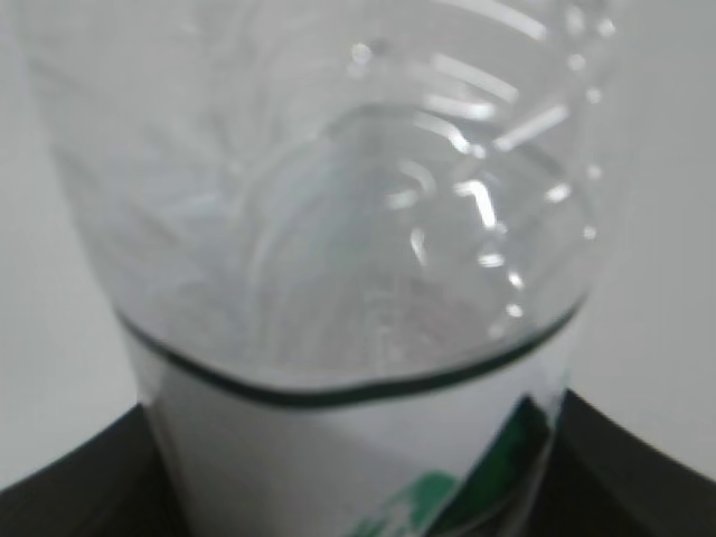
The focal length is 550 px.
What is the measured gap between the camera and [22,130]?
26.4 cm

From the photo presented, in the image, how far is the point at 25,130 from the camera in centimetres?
26.3
